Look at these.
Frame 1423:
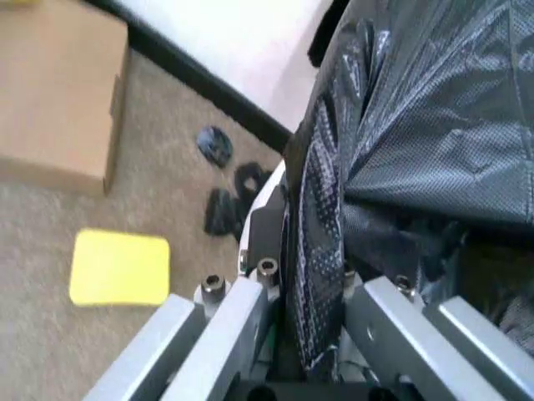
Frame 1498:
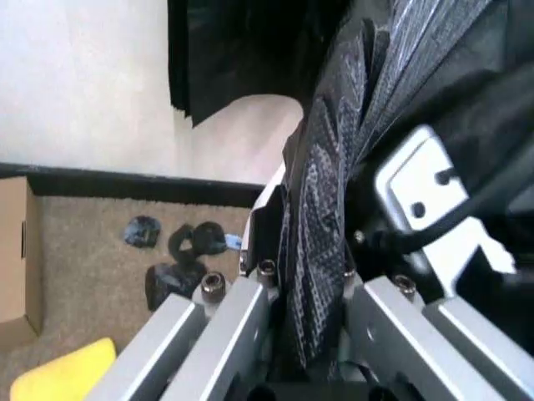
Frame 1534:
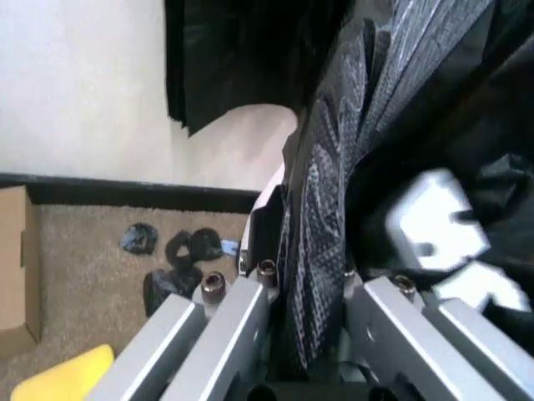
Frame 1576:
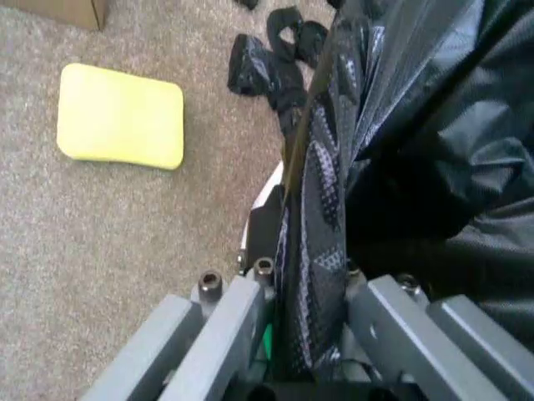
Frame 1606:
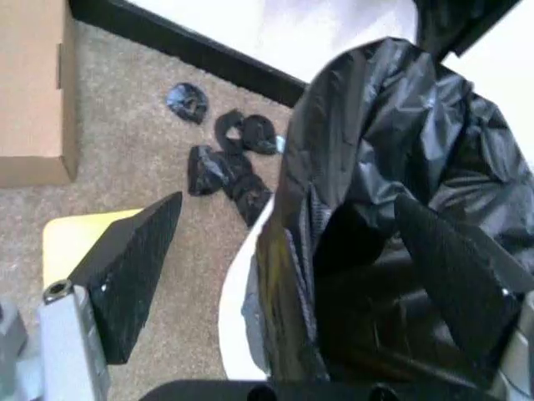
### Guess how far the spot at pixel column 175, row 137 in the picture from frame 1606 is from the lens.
approx. 0.415 m

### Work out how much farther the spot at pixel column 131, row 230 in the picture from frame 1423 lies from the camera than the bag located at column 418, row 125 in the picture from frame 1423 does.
approx. 0.269 m

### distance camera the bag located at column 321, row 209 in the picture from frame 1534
approx. 0.092 m

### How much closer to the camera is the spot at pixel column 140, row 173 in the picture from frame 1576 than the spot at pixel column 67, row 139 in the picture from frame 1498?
0.152 m

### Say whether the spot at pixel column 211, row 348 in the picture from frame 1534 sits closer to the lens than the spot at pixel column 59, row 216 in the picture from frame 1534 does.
yes

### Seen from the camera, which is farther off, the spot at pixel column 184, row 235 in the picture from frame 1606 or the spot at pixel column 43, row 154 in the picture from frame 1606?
the spot at pixel column 184, row 235 in the picture from frame 1606

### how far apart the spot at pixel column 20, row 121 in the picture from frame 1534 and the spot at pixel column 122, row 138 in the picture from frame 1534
approx. 0.138 m

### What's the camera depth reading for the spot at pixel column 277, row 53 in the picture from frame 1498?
approx. 0.385 m

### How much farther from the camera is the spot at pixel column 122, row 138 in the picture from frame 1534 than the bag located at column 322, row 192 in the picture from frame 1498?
0.364 m

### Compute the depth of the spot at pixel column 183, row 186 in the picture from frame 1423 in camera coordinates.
approx. 0.438 m

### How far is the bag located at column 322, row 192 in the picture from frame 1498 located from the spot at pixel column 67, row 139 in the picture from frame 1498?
approx. 0.494 m

